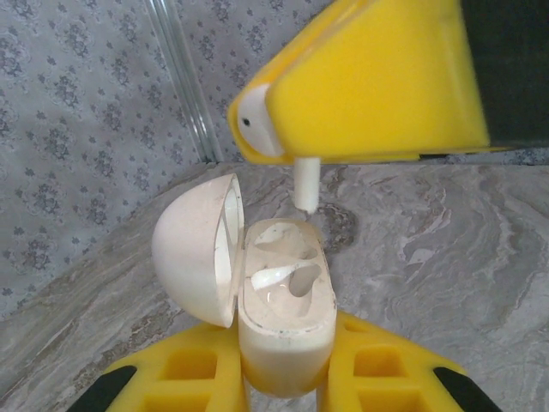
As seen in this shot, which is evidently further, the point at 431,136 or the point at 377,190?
the point at 377,190

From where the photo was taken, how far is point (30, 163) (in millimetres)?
493

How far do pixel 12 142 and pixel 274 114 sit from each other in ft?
1.831

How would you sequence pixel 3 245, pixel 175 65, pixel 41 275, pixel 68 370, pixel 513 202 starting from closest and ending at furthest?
1. pixel 68 370
2. pixel 513 202
3. pixel 3 245
4. pixel 41 275
5. pixel 175 65

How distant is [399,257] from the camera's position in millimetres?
396

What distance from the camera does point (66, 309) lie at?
17.30 inches

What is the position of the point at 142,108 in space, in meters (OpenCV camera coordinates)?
(-0.272, -0.196, 0.670)

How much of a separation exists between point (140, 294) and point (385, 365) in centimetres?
42.5

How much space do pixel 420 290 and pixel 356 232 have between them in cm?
12.3

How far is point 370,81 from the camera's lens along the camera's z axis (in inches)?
2.36

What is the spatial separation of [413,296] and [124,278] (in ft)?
1.237

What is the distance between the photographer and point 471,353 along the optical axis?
28.5 cm

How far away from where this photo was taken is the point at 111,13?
0.596m

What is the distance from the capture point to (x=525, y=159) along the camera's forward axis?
0.555 metres

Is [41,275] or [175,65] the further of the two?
[175,65]

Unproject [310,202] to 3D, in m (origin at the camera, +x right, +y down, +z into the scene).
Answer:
(0.008, -0.001, 0.083)

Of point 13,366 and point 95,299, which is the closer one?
point 13,366

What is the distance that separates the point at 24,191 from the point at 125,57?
30.7cm

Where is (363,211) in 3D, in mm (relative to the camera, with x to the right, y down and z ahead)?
(123, 7, 489)

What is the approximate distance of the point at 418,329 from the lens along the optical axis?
0.315m

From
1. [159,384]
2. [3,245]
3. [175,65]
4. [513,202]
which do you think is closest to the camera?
[159,384]

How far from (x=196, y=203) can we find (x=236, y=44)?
0.678 metres

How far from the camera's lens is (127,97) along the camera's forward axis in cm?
63.6
